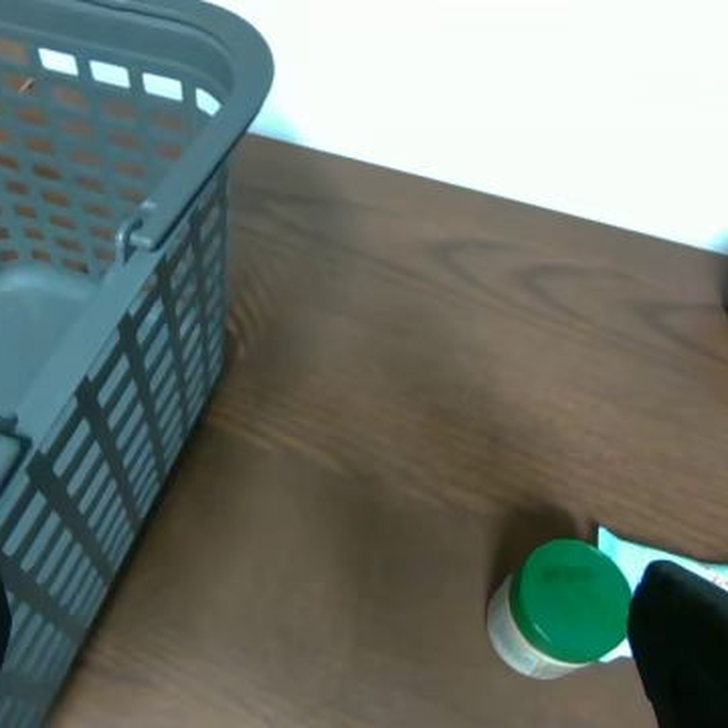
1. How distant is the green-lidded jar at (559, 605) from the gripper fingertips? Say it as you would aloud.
Three hundred twenty-nine millimetres.
